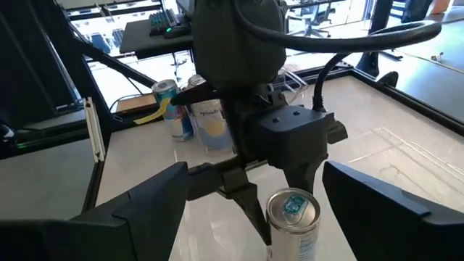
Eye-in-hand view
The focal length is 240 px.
Report fingertip-to-can located at (292, 206) range. [cm]
=> 14.0 centimeters
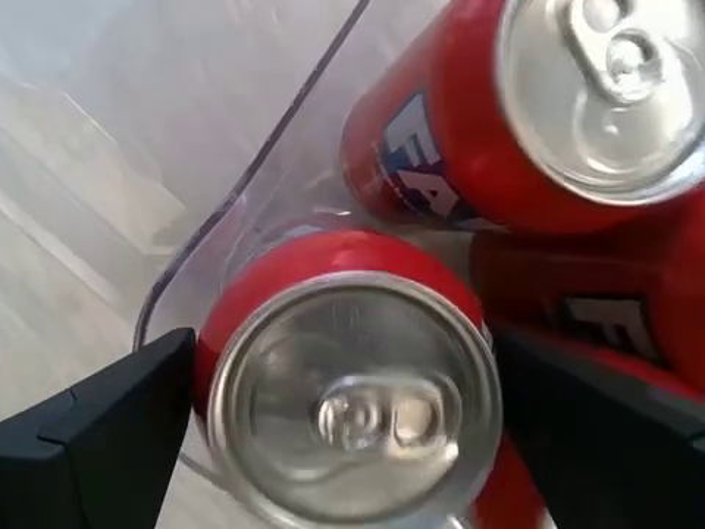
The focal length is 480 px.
Report fingertip-to-can located at (347, 401) range. [cm]
=> 2.8 centimeters
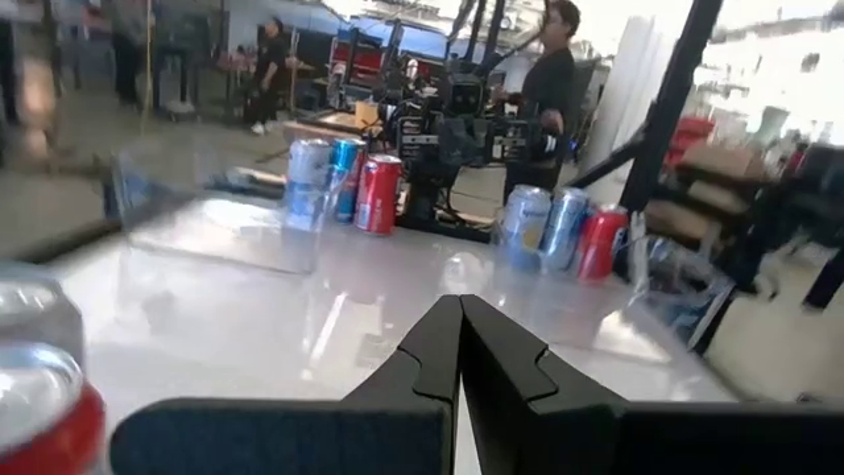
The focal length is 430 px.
Report fingertip-to-silver can located at (40, 314) range. [cm]
=> 19.7 centimeters
